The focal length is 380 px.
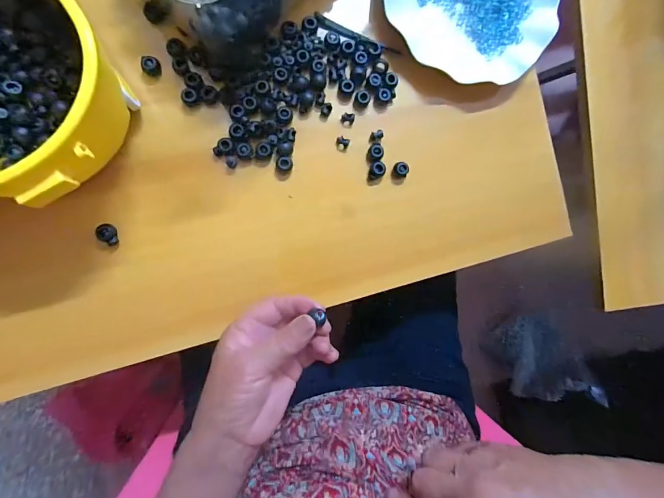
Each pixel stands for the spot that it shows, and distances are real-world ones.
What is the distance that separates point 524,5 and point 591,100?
128mm

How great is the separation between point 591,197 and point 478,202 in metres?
0.141

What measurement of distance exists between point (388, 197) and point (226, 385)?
22.7 cm

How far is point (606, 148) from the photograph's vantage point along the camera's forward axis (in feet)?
1.317

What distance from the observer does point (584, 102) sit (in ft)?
1.356

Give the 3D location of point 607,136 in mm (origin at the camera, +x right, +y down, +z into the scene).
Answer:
(304, -124, 400)

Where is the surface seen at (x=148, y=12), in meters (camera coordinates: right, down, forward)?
(-0.163, -0.213, 0.349)

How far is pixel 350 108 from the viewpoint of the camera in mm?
371

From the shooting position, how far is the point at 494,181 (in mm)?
399

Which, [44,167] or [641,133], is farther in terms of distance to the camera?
[641,133]

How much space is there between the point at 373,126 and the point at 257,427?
289 millimetres

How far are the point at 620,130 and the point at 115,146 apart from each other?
19.61 inches

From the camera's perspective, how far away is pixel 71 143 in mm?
249

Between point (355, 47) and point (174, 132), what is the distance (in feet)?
0.616

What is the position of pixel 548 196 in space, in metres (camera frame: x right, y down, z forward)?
(0.234, -0.057, 0.395)

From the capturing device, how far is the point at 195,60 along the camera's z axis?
346 millimetres

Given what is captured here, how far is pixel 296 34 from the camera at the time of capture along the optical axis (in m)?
0.357

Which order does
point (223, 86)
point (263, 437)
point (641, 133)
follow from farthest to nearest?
point (641, 133) → point (223, 86) → point (263, 437)

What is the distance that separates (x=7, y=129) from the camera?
31.4 centimetres

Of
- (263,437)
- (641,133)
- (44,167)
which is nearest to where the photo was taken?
(44,167)

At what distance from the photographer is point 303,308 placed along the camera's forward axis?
1.002ft

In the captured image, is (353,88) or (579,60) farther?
(579,60)

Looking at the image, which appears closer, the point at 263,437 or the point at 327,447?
the point at 263,437
